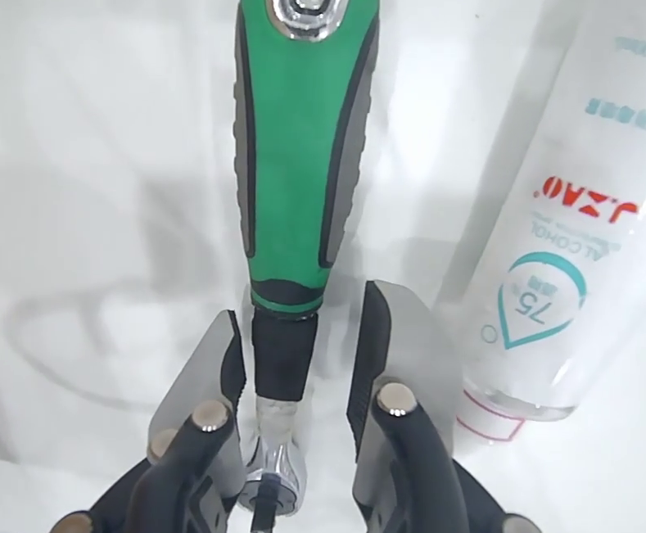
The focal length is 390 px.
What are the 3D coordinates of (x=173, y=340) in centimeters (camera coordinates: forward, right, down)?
(14.8, -5.8, 2.8)

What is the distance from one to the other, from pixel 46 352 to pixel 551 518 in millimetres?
248

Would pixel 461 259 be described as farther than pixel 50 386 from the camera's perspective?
No

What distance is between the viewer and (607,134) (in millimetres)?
73

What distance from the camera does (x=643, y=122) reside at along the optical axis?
69 mm

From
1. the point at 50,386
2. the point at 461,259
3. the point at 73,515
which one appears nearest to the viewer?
the point at 73,515

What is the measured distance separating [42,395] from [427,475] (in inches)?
7.11

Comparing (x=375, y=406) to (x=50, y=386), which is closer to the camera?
(x=375, y=406)

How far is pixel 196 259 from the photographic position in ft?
0.42

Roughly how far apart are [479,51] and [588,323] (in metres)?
0.07

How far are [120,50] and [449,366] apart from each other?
0.374ft

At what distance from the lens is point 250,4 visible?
2.97 inches

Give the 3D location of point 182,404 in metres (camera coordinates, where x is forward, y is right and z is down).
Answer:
(0.089, -0.033, 0.032)

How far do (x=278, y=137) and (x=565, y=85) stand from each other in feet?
0.20

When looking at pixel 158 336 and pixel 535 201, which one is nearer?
pixel 535 201

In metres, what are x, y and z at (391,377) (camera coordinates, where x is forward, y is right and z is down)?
(0.092, 0.016, 0.026)

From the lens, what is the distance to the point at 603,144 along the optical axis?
74 mm

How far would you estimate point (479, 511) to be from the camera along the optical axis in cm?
6.9

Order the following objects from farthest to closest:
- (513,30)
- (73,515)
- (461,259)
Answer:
(461,259) → (513,30) → (73,515)

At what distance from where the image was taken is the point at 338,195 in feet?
0.31

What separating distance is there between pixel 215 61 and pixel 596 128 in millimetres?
85

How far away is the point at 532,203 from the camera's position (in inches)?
3.41

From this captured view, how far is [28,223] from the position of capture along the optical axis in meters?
0.13
